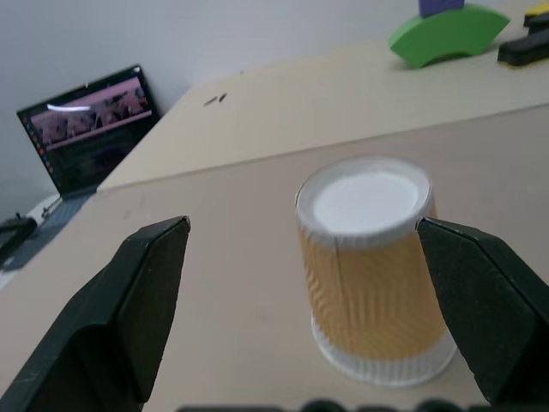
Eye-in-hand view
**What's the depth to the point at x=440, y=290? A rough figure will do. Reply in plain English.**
I'd estimate 9 cm.

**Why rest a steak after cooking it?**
To keep its juices in

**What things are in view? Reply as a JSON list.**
["ribbed tan cylinder with white ends", "black gripper fingers", "laptop", "green arch block", "purple block", "table"]

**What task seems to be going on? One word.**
Grasping

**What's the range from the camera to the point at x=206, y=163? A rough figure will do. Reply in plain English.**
Approximately 40 cm.

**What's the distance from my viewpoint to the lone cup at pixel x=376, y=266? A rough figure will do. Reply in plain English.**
Somewhere near 12 cm.

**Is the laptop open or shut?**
Open

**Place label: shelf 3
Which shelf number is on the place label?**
Shelf 3

